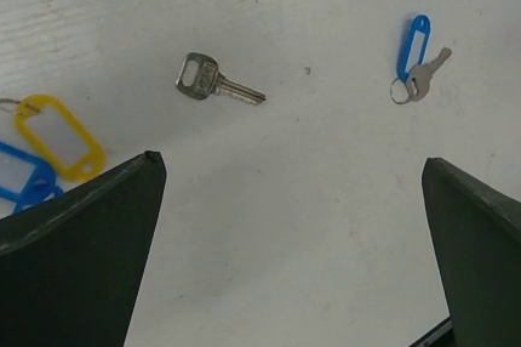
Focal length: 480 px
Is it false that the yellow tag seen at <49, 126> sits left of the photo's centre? no
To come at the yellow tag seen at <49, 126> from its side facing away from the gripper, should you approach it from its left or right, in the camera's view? left
